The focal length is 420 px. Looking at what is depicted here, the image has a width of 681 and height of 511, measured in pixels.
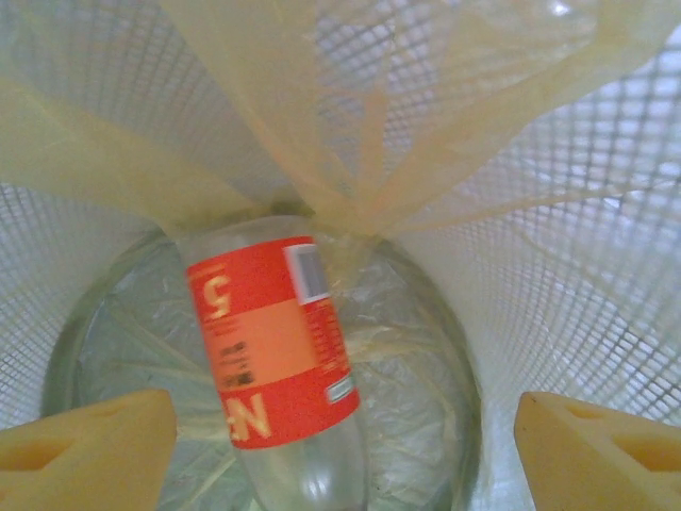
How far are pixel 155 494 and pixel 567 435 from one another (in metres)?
0.081

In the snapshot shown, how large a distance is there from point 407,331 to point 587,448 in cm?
15.3

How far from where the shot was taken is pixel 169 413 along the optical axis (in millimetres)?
91

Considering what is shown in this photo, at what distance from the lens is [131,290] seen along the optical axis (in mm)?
222

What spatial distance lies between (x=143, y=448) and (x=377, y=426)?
15.6 cm

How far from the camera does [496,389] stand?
0.719ft

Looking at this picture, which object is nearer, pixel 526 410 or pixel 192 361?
pixel 526 410

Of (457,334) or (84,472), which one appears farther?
(457,334)

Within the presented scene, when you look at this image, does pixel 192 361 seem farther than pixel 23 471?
Yes

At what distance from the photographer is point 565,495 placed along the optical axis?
75mm

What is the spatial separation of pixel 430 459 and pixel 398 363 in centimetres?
5.2

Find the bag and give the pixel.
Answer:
[351, 139]

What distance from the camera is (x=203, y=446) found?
8.57 inches

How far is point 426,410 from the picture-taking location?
0.218m

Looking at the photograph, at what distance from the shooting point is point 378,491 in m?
0.215

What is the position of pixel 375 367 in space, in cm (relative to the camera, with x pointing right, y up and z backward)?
(1.9, -5.7, -21.9)

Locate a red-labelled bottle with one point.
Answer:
(271, 341)

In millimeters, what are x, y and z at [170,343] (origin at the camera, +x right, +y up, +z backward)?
(-88, -45, -219)

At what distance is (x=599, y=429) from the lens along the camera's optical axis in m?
0.072
